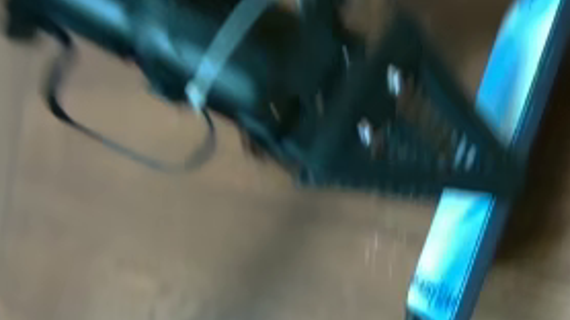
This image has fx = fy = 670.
What depth does the camera see point (476, 286) at? Answer in cm. Just the number. 25.0
depth check: point (97, 193) vs point (11, 179), which is farther point (11, 179)
Give the depth of point (179, 33) relative to the camera. Answer in cm. Just the number. 25.9
How far back from the lens is point (517, 11)? Answer in cm. Just the number. 27.3
190 centimeters: is point (21, 222) farther than that from the camera? no
What is the distance between the camera and point (1, 165)? Answer in cm. Just the number. 95.6
